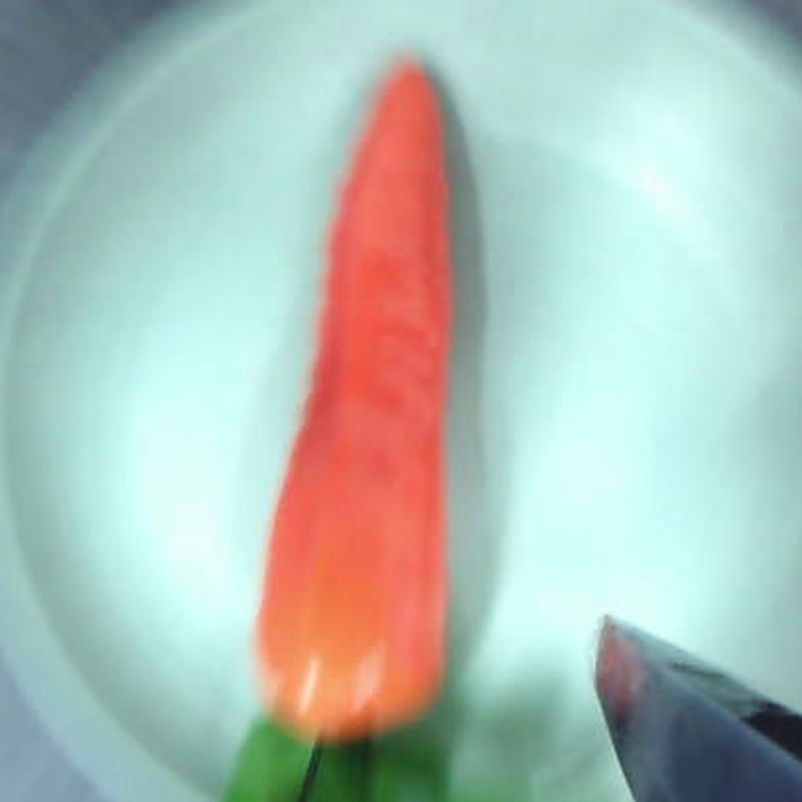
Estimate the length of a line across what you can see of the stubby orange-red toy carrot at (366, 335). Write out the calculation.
Physical size ≈ 13.6 cm
Opposite edges: (345, 739), (379, 97)
Apparent size = √((379 − 345)² + (739 − 97)²) = 643 px
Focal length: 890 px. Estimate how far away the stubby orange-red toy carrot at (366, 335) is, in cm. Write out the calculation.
Distance from the camera = focal length × physical size ÷ apparent size = 890 × 13.6 ÷ 643 = 18.8 cm
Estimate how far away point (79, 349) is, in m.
0.226
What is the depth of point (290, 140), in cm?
21.0
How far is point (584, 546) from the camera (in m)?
0.201
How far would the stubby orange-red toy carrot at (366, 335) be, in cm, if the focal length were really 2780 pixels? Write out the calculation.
Distance from the camera = focal length × physical size ÷ apparent size = 2780 × 13.6 ÷ 643 = 58.8 cm
